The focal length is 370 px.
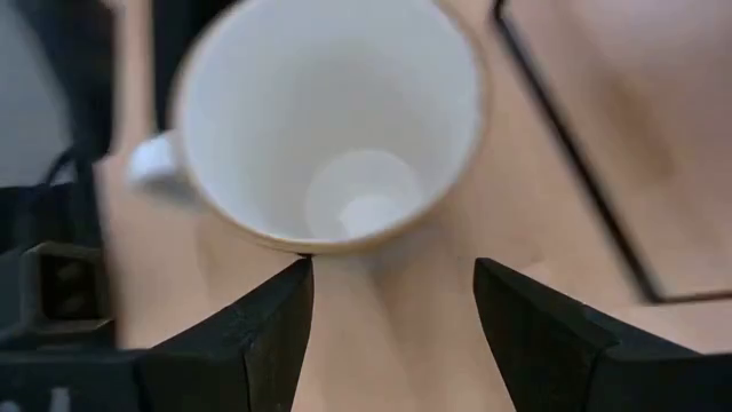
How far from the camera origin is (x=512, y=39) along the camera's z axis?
242 millimetres

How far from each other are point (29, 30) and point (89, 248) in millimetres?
203

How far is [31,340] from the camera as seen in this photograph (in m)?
0.167

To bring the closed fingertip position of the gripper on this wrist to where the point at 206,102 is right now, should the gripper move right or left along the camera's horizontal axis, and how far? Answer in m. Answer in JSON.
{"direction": "left", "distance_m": 0.058}

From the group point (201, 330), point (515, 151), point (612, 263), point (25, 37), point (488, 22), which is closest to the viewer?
point (201, 330)

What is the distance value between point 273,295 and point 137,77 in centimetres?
26.0

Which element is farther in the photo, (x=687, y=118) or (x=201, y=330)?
(x=687, y=118)

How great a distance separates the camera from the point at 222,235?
219mm

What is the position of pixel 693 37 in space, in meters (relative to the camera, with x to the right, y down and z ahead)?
(0.207, -0.106, 0.228)

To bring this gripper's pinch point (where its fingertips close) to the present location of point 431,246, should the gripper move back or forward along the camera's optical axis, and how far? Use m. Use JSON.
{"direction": "forward", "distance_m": 0.097}

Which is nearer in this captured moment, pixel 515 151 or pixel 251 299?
pixel 251 299

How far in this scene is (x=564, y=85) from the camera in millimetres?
227

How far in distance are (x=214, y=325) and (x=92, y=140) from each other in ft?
0.829

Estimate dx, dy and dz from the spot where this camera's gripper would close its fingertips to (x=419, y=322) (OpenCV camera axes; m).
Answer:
(0.019, 0.042, 0.085)

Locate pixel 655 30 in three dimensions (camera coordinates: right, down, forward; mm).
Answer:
(187, -113, 233)

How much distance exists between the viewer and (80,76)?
26.7cm

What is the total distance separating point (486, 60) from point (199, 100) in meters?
0.194

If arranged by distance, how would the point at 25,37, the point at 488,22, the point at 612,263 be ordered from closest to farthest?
1. the point at 612,263
2. the point at 488,22
3. the point at 25,37

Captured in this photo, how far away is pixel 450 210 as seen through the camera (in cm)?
21.1

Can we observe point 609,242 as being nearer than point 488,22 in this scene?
Yes

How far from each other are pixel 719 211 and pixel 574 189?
74mm

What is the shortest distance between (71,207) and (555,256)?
0.946 ft

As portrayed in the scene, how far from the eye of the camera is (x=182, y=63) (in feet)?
0.440

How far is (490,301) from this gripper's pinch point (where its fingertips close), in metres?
0.027

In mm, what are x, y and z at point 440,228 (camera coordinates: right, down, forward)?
(44, 12, 209)

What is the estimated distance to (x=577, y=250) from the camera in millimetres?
198

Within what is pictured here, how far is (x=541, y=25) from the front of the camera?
0.243 m
